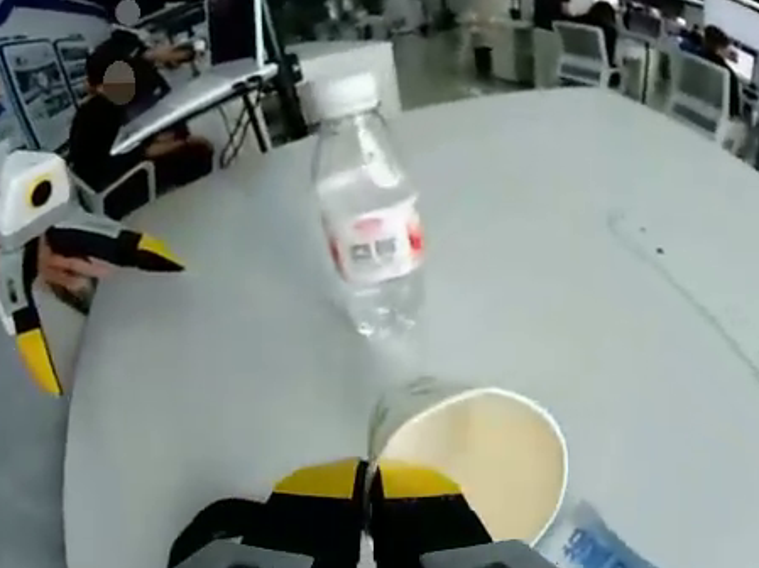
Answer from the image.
(1) Edge to edge, how wide is the bottle @ (367, 200)?
Solution: Roughly 0.050 meters.
(2) From this vantage point, how far off is the cap @ (349, 95)?
Solution: The depth is 0.142 meters.
